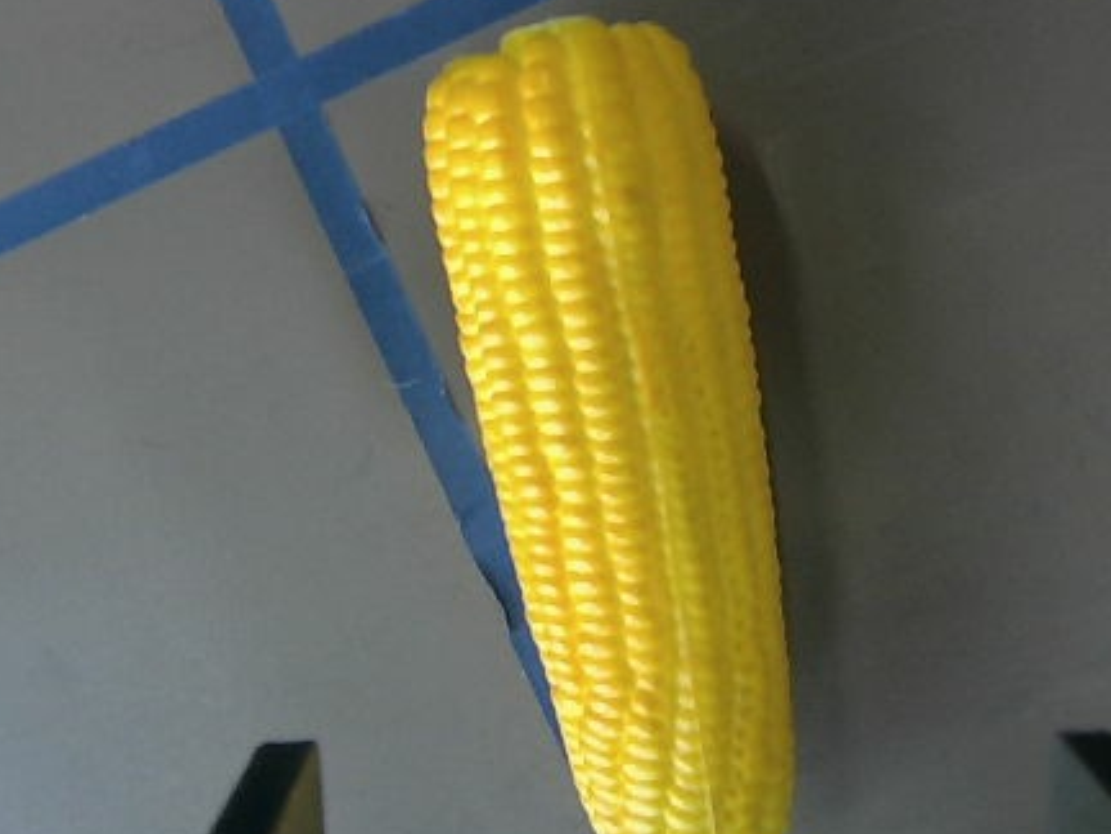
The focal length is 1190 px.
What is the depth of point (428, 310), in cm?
23.9
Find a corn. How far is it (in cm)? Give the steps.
Position in the image: (572, 153)
Opposite edges: (504, 515), (764, 463)
Span in the image = √((764 - 504)² + (515 - 463)²) = 265 px
Actual span ≈ 4.6 cm
Depth = focal length · actual span / span in the image = 1190 · 4.6 / 265 = 20.7 cm
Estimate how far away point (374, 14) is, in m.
0.232
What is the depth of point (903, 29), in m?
0.227
